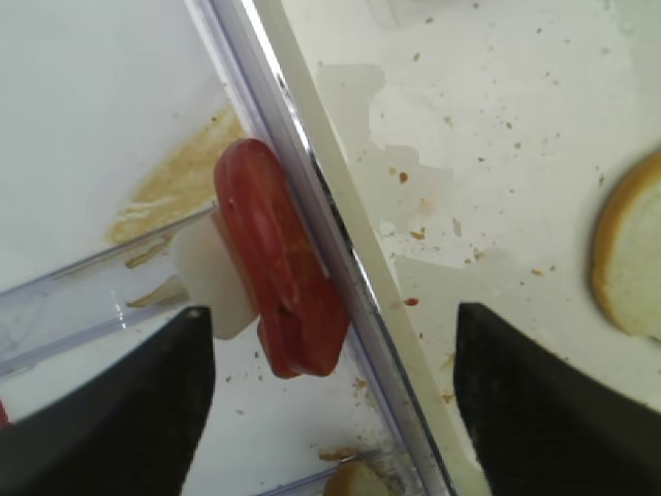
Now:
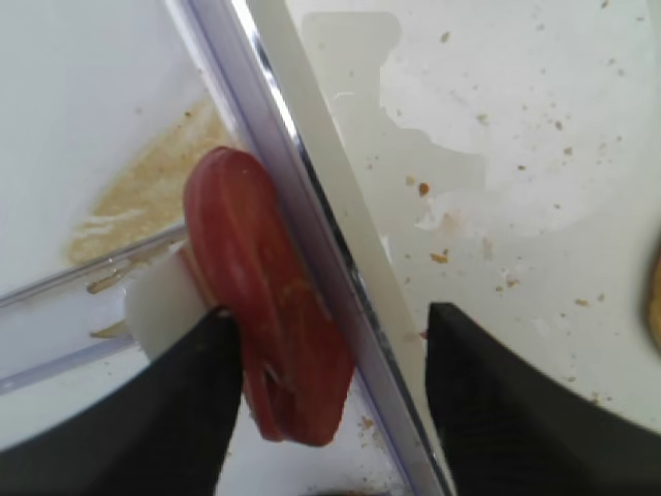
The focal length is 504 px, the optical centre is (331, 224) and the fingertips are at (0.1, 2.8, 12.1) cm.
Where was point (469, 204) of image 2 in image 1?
[440, 189]
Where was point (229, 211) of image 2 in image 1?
[253, 176]
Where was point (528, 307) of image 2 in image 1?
[492, 276]
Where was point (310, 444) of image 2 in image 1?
[312, 372]
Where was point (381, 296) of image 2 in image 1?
[370, 266]
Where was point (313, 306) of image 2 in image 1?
[314, 264]
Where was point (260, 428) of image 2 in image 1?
[272, 366]
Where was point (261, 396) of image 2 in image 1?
[275, 333]
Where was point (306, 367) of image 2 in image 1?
[311, 307]
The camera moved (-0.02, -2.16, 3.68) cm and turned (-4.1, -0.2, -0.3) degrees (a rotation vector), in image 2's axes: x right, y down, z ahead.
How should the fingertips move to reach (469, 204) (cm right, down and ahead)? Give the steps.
Match in image 1: (440, 189)
Lens distortion: small
Without the rotation = (440, 189) rotated by (4.1, 0.2, 0.3) degrees = (443, 153)
Parallax in y = 153 − 204 = -51 px
Pixels from centre = 153 − 224 = -71 px
Depth = (focal length × move down − pixels from centre × move ahead) / parallax = (504 × (-2.16) − (-71) × 3.68) / (-51) = (-1088.64 − (-261.28)) / (-51) = -827.36 / (-51) = 16.2 cm
Right of the camera = (x − centre x) × depth / focal length = (469 − 331) × 16.2 / 504 = 4.4 cm
Down from the camera = (y − centre y) × depth / focal length = (204 − 224) × 16.2 / 504 = -0.6 cm
Offset = (right, down, depth) − fingertips = (4.4, -0.6, 16.2) − (0.1, 2.8, 12.1) = (4.3, -3.4, 4.1) cm
Would closing now pinch that exact spot? no
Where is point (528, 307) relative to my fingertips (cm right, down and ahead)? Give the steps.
Match in image 1: (492, 276)
Lens distortion: small
Without the rotation = (492, 276) rotated by (4.1, 0.2, 0.3) degrees = (493, 241)
Parallax in y = 241 − 307 = -66 px
Pixels from centre = 241 − 224 = 17 px
Depth = (focal length × move down − pixels from centre × move ahead) / parallax = (504 × (-2.16) − 17 × 3.68) / (-66) = (-1088.64 − 62.56) / (-66) = -1151.2 / (-66) = 17.4 cm
Right of the camera = (x − centre x) × depth / focal length = (528 − 331) × 17.4 / 504 = 6.8 cm
Down from the camera = (y − centre y) × depth / focal length = (307 − 224) × 17.4 / 504 = 2.9 cm
Offset = (right, down, depth) − fingertips = (6.8, 2.9, 17.4) − (0.1, 2.8, 12.1) = (6.7, 0.1, 5.3) cm
Would closing now pinch that exact spot? no
